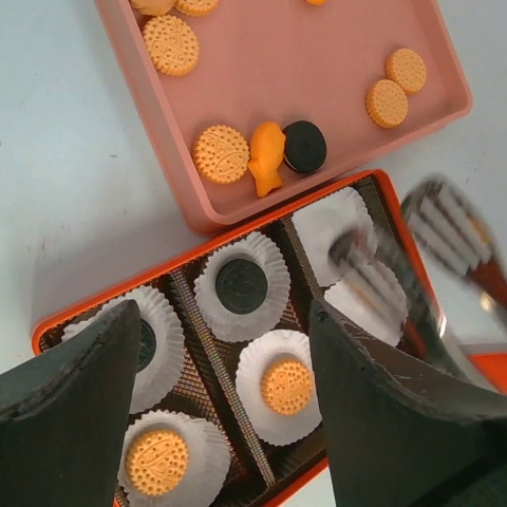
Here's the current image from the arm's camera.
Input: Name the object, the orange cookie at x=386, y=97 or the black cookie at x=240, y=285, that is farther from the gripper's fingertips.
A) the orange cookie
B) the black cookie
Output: A
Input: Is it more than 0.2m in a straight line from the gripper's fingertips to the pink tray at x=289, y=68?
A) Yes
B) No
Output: A
